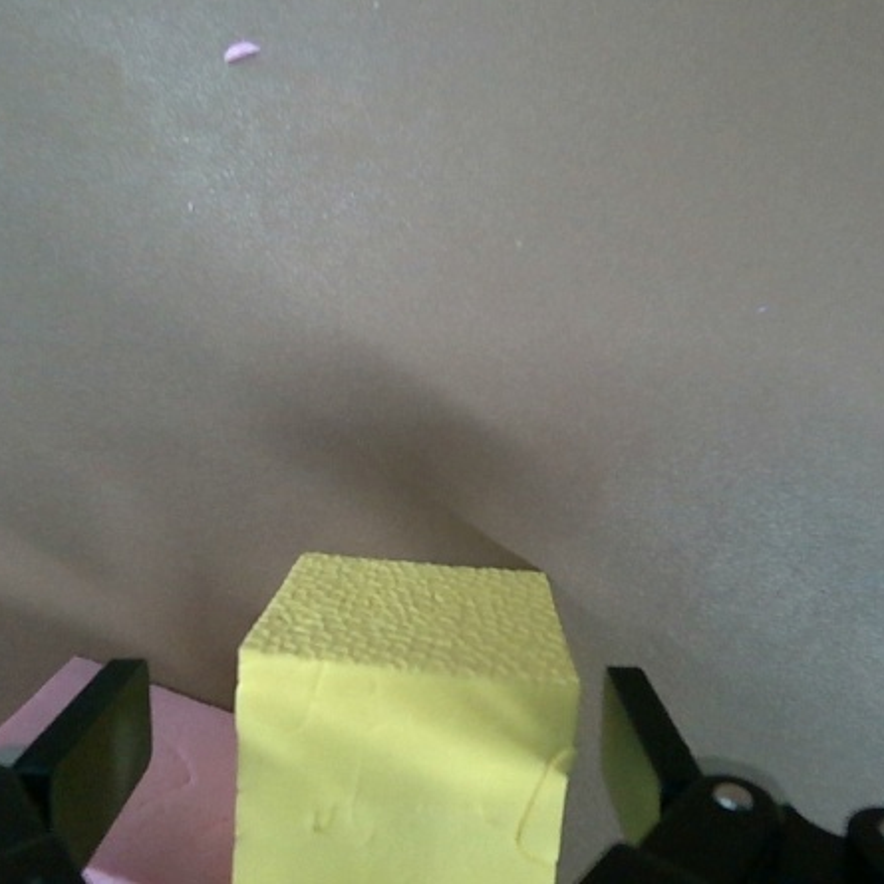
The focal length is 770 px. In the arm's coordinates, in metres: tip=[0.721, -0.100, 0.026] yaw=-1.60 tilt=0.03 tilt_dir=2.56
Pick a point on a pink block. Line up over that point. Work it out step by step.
Pink block: at (169, 835)
Where the gripper would land: (377, 706)
Offset right in the image ≈ -0.039 m
Offset up in the image ≈ -0.019 m
Image right, in the arm's axes = (cos(yaw), sin(yaw)) = (cos(-1.60), sin(-1.60)) = (-0.029, -1.000)
Image up, in the arm's axes = (-sin(yaw), cos(yaw)) = (1.000, -0.029)
Move = offset right × image right + offset up × image up = -0.039 × (-0.029, -1.000) + (-0.019) × (1.000, -0.029) = (-0.018, 0.040) m
Target = tip + move = (0.721, -0.100) + (-0.018, 0.040) = (0.703, -0.060) m
Length of the move = √((-0.018)² + 0.040²) = 0.044 m
Lined up before moving (within 0.02 m)? 0.044 ≥ 0.02, so no
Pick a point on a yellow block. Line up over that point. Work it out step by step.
Yellow block: at (408, 710)
Where the gripper would land: (377, 706)
Offset right in the image ≈ 0.009 m
Offset up in the image ≈ 0.014 m
Image right, in the arm's axes = (cos(yaw), sin(yaw)) = (cos(-1.60), sin(-1.60)) = (-0.029, -1.000)
Image up, in the arm's axes = (-sin(yaw), cos(yaw)) = (1.000, -0.029)
Move = offset right × image right + offset up × image up = 0.009 × (-0.029, -1.000) + 0.014 × (1.000, -0.029) = (0.014, -0.009) m
Target = tip + move = (0.721, -0.100) + (0.014, -0.009) = (0.735, -0.109) m
Length of the move = √(0.014² + (-0.009)²) = 0.017 m
Lined up before moving (within 0.02 m)? 0.017 < 0.02, so yes
